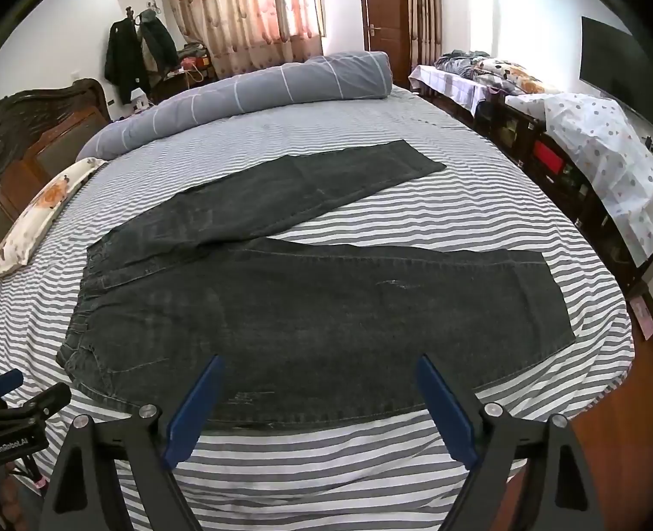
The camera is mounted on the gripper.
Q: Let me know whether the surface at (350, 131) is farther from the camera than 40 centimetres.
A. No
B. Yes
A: B. Yes
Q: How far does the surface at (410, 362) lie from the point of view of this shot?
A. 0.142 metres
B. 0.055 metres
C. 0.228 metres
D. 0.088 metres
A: C. 0.228 metres
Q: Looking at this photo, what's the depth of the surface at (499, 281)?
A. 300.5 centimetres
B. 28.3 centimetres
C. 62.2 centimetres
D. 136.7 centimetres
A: B. 28.3 centimetres
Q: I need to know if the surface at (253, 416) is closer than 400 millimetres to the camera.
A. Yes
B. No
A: A. Yes
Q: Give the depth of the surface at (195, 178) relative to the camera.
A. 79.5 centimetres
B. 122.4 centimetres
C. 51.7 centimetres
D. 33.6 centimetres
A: C. 51.7 centimetres
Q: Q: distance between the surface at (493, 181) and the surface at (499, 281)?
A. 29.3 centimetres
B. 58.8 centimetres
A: A. 29.3 centimetres
